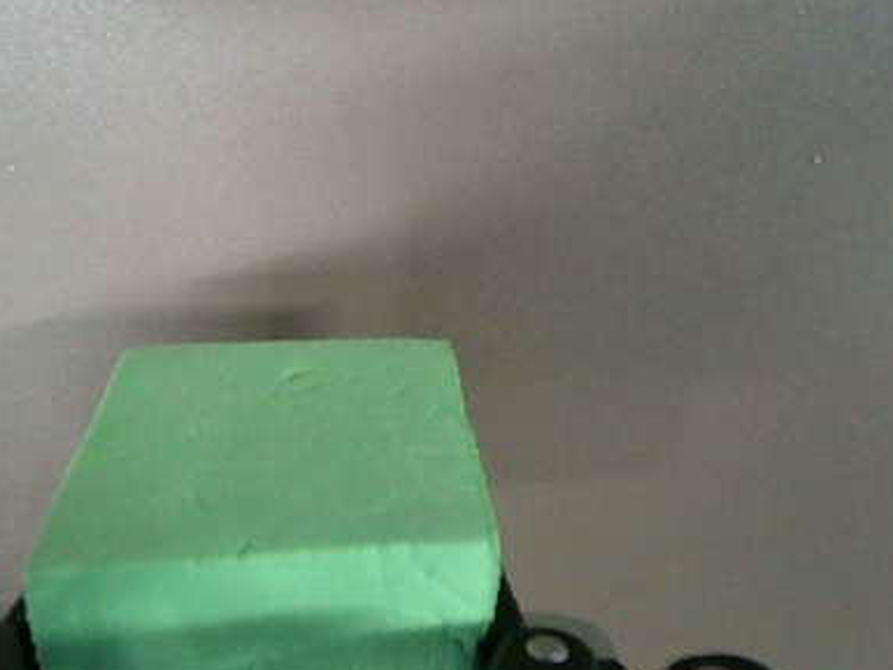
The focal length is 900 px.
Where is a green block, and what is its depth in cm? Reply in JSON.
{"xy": [266, 568], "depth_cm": 11.1}
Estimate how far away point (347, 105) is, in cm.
19.0
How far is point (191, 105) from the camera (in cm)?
19.0
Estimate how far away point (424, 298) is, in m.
0.20
